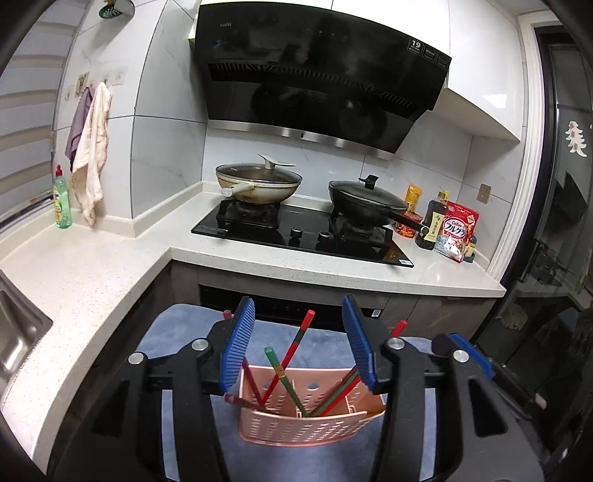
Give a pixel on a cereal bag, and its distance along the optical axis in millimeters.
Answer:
[454, 235], 869 millimeters

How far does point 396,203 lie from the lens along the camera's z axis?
0.759 meters

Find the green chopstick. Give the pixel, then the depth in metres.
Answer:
(283, 377), 0.187 metres

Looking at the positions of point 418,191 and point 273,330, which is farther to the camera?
point 418,191

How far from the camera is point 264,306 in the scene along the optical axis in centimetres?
67.5

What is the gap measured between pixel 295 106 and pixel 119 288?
0.878 meters

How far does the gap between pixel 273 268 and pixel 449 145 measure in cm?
116.7

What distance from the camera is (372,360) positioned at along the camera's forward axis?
3.02 inches

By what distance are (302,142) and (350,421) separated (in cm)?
105.2

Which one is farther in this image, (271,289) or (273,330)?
(271,289)

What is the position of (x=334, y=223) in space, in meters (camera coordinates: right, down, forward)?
(0.158, -0.073, 0.943)

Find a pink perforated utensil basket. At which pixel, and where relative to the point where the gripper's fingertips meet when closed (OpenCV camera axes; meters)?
[308,422], offset (0.012, 0.154, 0.051)

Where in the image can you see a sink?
[15, 326]

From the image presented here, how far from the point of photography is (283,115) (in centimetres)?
86.1

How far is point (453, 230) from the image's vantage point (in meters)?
0.872

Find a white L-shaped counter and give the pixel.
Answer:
(92, 274)

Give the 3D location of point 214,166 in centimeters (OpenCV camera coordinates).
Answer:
(-41.4, -37.1, 104.7)

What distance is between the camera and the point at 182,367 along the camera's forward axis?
0.069m

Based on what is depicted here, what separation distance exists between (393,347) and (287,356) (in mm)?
173

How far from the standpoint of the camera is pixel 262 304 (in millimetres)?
672

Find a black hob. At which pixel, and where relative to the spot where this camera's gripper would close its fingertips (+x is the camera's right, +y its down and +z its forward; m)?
(303, 237), offset (0.023, -0.045, 0.647)

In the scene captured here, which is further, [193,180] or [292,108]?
[193,180]

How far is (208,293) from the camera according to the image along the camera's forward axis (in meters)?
0.656
